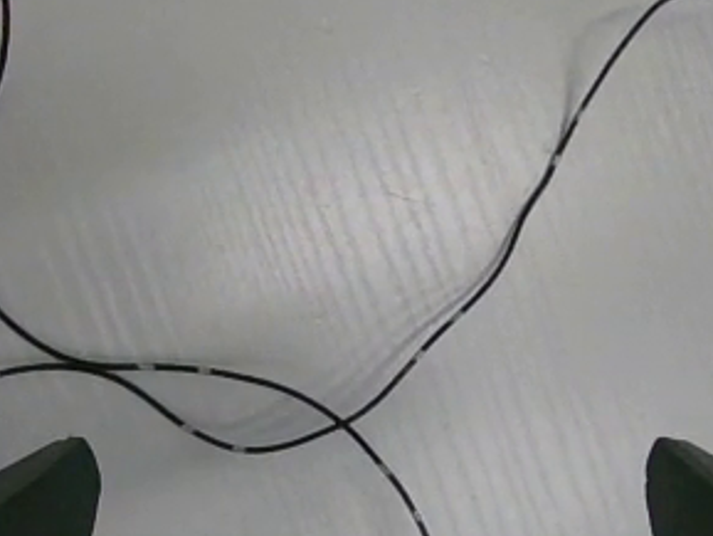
depth of the surface at 193,265 = 218 mm
the surface at 193,265 / the surface at 366,166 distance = 46 mm
the surface at 356,408 z distance from camera = 227 mm
the surface at 356,408 to the surface at 317,107 straight line = 70 mm
the surface at 218,524 distance from lens = 220 mm
real distance the surface at 299,235 to the surface at 218,524 = 69 mm
camera depth of the surface at 694,164 = 245 mm
